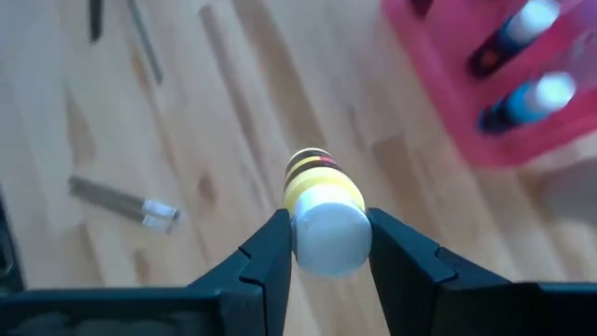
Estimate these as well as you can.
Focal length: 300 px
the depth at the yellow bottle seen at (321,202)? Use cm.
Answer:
The depth is 9.5 cm.
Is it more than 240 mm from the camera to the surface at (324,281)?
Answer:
Yes
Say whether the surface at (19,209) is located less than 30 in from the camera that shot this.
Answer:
Yes
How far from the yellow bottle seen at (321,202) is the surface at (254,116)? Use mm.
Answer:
Roughly 286 mm in a straight line.
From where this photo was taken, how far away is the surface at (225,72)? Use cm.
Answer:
Maybe 37.2 cm.
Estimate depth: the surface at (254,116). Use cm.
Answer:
I'd say 36.3 cm.
